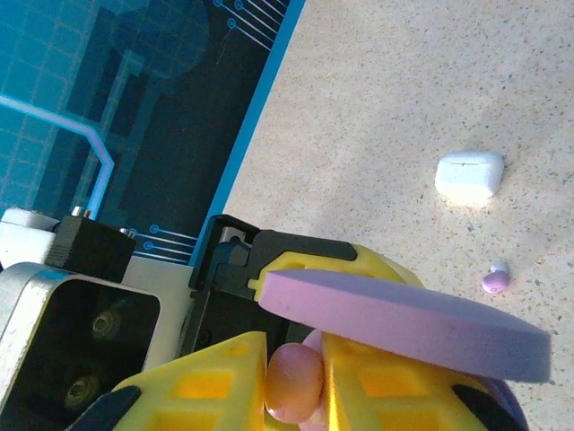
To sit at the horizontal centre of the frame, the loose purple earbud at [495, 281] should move left.
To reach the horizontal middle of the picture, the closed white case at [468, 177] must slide left.
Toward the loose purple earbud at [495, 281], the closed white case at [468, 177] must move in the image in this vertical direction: down.
